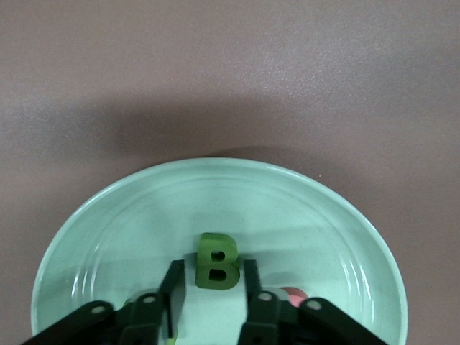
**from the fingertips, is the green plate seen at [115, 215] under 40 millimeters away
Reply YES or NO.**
NO.

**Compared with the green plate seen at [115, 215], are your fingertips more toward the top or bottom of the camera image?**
Bottom.

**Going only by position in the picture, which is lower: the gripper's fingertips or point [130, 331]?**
Point [130, 331].

